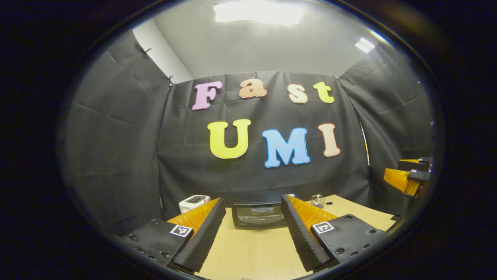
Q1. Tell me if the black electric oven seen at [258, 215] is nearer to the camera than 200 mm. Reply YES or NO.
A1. NO

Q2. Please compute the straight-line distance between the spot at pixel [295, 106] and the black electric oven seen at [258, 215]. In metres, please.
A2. 1.001 m

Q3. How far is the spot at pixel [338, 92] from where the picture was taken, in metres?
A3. 1.022 m

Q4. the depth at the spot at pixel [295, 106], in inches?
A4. 39.9 in

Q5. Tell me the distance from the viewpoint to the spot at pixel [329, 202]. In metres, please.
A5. 0.636 m

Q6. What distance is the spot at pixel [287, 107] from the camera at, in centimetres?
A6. 101.3 cm

